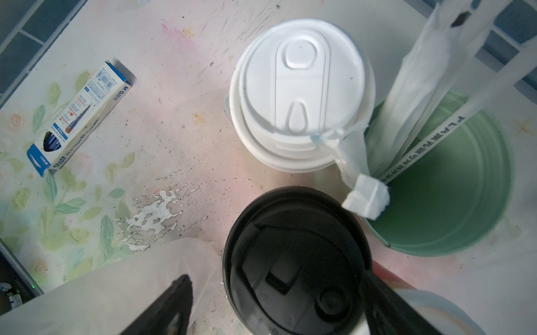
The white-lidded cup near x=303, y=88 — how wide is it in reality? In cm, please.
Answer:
7.3cm.
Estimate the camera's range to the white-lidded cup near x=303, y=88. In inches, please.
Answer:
4.1in.
